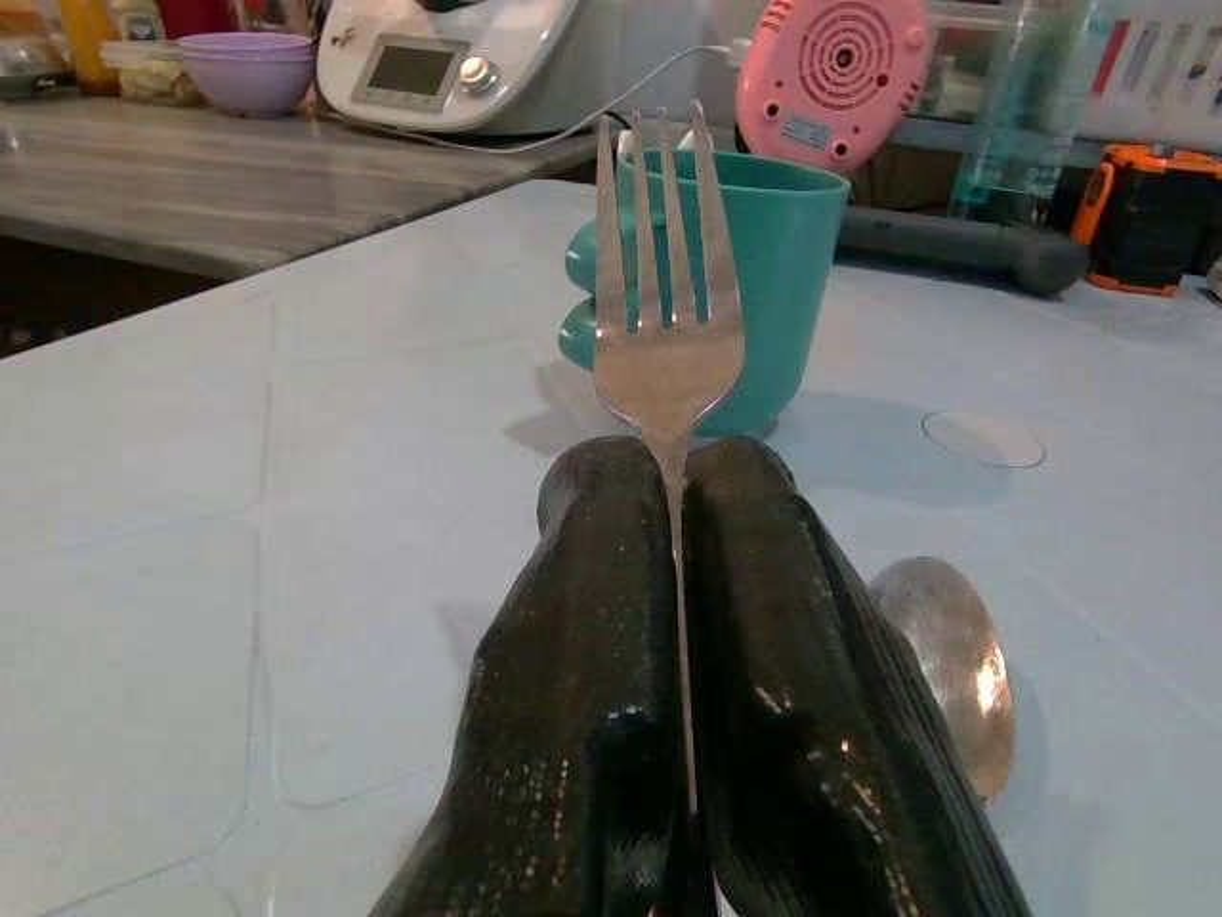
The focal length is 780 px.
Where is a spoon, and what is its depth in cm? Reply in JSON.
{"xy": [946, 660], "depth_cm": 16.4}
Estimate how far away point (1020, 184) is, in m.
0.54
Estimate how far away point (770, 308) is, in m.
0.25
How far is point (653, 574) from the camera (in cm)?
6.7
